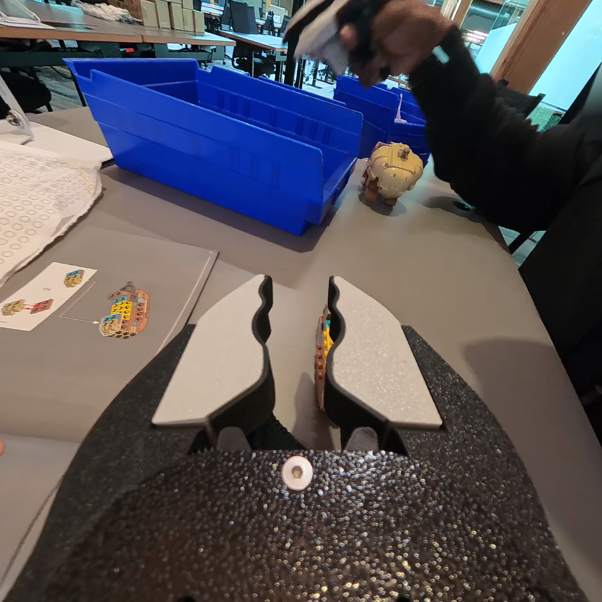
nearer item, the dark sleeve @ [488, 146] vs the surface at [299, 241]:
The surface at [299, 241]
straight-line distance the finished tan lego model @ [392, 172] to the open instruction booklet @ [124, 309]:
37 centimetres
d(the surface at [596, 596], the dark sleeve @ [488, 146]):
47 centimetres
straight-line distance the surface at [549, 272] to the surface at [579, 516]:
26 centimetres
sensor-to-open instruction booklet @ [124, 309] distance:
19 centimetres
